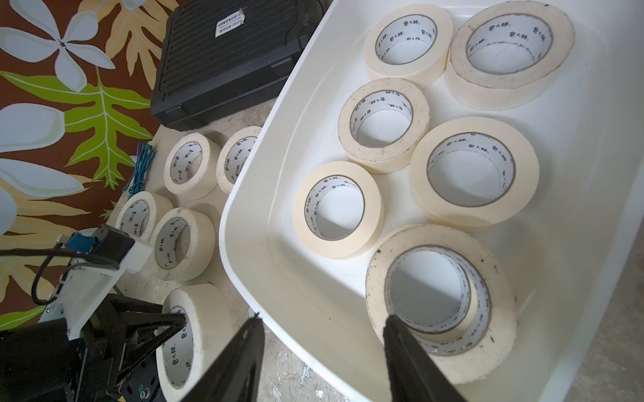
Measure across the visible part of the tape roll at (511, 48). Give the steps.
Real span ~ 11.6 cm
Edge pixels: (464, 24), (549, 82)
Span in the image = sqrt((549 - 464)**2 + (82 - 24)**2) = 103 px
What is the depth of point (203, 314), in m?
0.28
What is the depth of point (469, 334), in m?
0.19
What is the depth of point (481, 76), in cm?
25.9
